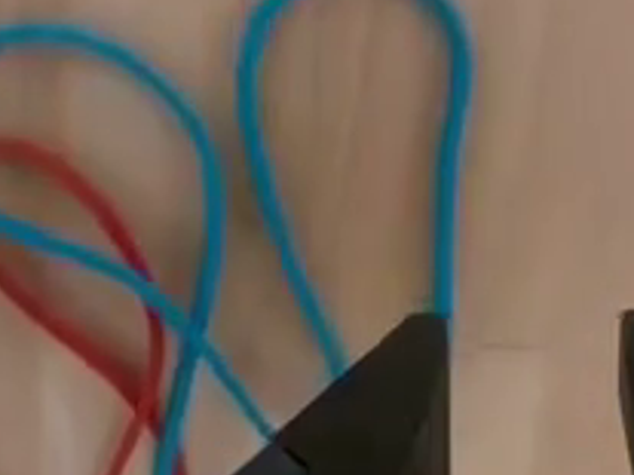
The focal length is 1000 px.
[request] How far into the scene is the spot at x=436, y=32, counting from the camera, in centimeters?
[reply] About 12.6 centimeters.
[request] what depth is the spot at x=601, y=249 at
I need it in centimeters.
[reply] About 13.9 centimeters.
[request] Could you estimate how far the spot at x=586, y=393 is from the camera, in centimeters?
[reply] About 14.5 centimeters.
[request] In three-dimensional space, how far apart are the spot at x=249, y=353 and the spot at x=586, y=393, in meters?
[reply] About 0.051 meters.
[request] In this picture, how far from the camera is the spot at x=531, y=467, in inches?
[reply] About 5.7 inches.
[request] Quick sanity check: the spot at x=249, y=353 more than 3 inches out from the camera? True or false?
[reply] True.
